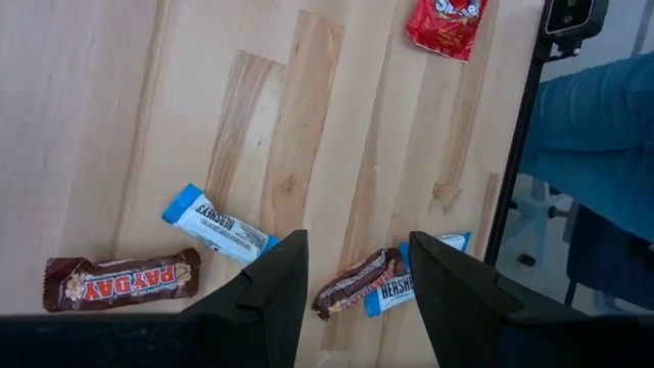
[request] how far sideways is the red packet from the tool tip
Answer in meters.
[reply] Right by 0.096m.
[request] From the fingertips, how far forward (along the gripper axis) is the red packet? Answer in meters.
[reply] 0.246m.
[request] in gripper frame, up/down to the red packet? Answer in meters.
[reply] Up by 0.094m.
